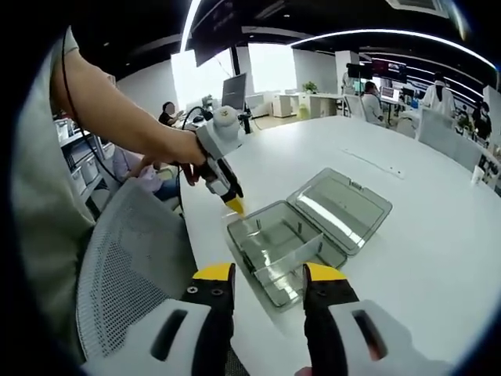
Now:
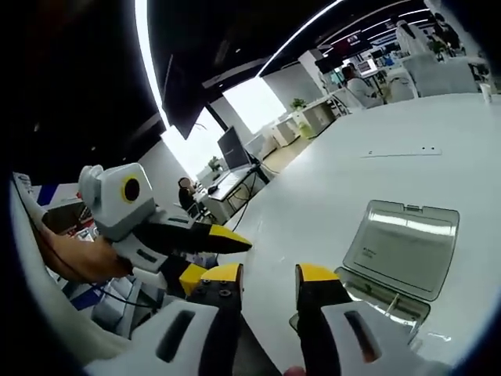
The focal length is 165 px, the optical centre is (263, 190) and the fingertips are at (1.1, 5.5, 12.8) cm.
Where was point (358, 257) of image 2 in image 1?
[300, 200]
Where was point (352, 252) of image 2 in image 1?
[296, 195]
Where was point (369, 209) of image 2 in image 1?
[322, 173]
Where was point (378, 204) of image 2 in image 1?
[331, 172]
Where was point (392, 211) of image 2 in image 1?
[340, 181]
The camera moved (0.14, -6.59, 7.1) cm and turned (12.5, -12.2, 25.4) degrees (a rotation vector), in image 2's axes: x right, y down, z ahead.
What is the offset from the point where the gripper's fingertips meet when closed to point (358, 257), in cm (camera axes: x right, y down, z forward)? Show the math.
Match in image 1: (300, 200)
Lens distortion: too large to triangulate
Estimated depth ≈ 20.6 cm
Right of the camera ≈ 14.6 cm
Down from the camera ≈ 10.2 cm
From the fingertips = (right, down, depth) − fingertips = (14.6, 10.2, 20.6) − (1.1, 5.5, 12.8) = (13.5, 4.7, 7.8) cm
Between the fingers? no
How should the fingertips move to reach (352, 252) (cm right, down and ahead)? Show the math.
Match in image 1: (296, 195)
Lens distortion: too large to triangulate
Estimated depth ≈ 21.6 cm
Right of the camera ≈ 13.9 cm
Down from the camera ≈ 9.7 cm
From the fingertips = (right, down, depth) − fingertips = (13.9, 9.7, 21.6) − (1.1, 5.5, 12.8) = (12.8, 4.2, 8.8) cm
Between the fingers? no
